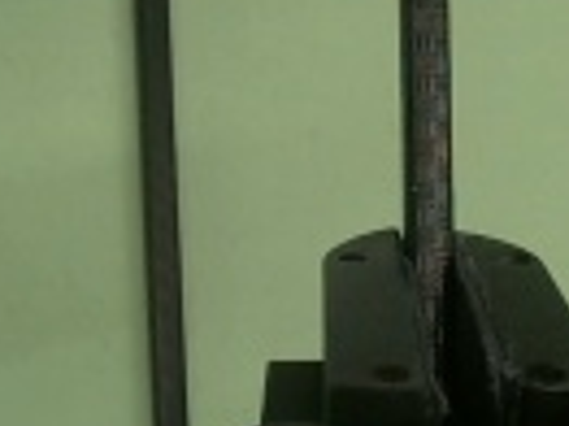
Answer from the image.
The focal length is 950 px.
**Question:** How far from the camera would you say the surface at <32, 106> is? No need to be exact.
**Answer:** about 163mm

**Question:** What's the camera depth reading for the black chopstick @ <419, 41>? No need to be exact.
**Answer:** about 101mm

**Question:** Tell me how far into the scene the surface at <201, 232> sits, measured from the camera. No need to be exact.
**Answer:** about 166mm

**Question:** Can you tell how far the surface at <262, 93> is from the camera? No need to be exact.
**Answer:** about 180mm

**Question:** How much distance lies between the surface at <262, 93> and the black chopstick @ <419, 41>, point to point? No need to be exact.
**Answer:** about 81mm

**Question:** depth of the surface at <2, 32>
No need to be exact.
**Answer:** about 166mm

